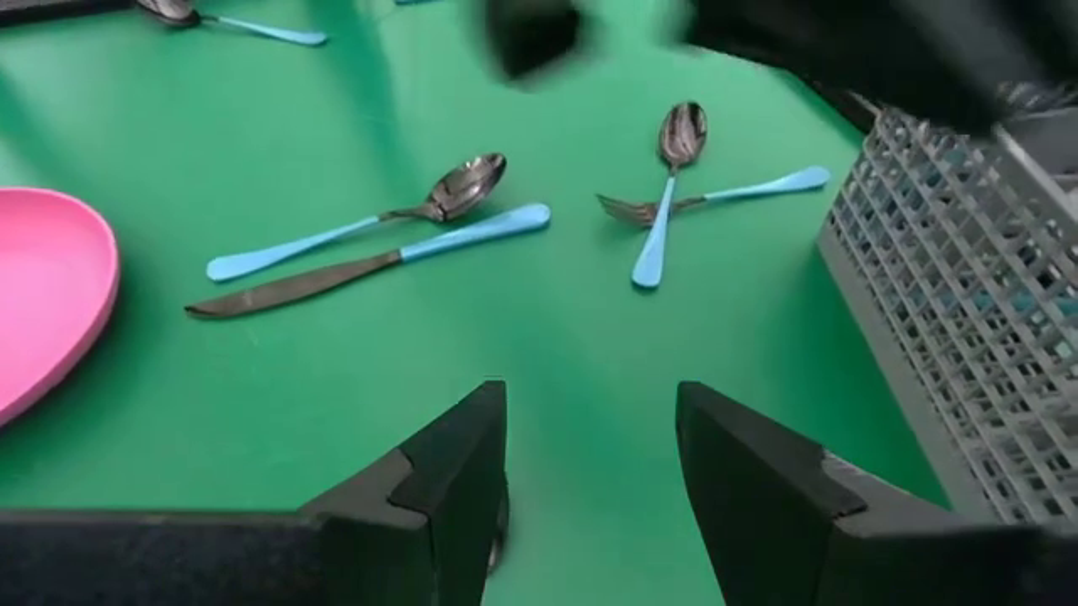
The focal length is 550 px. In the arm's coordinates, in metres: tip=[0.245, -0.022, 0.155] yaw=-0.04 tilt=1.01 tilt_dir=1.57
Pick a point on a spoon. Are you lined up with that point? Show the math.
Spoon: pixel (462, 187)
Going straight down, the gripper lands at: (590, 569)
Gap right in the picture: about -0.072 m
Gap up in the picture: about 0.226 m
Picture right, in the arm's axes = (cos(yaw), sin(yaw)) = (cos(-0.04), sin(-0.04)) = (0.999, -0.040)
Picture up, in the arm's axes = (-sin(yaw), cos(yaw)) = (0.040, 0.999)
Move = gap right * picture right + gap up * picture up = -0.072 * (0.999, -0.040) + 0.226 * (0.040, 0.999) = (-0.063, 0.229) m
Goal = tip + move = (0.245, -0.022) + (-0.063, 0.229) = (0.182, 0.207) m
Length of the move = sqrt((-0.063)^2 + 0.229^2) = 0.238 m
Lined up (within 0.02 m)? 0.238 >= 0.02, so no
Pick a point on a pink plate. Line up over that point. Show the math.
Pink plate: pixel (58, 243)
Going straight down, the gripper lands at: (590, 569)
Gap right in the picture: about -0.325 m
Gap up in the picture: about 0.183 m
Picture right, in the arm's axes = (cos(yaw), sin(yaw)) = (cos(-0.04), sin(-0.04)) = (0.999, -0.040)
Picture up, in the arm's axes = (-sin(yaw), cos(yaw)) = (0.040, 0.999)
Move = gap right * picture right + gap up * picture up = -0.325 * (0.999, -0.040) + 0.183 * (0.040, 0.999) = (-0.317, 0.196) m
Goal = tip + move = (0.245, -0.022) + (-0.317, 0.196) = (-0.072, 0.174) m
Length of the move = sqrt((-0.317)^2 + 0.196^2) = 0.373 m
Already lined up (within 0.02 m)? 0.373 >= 0.02, so no
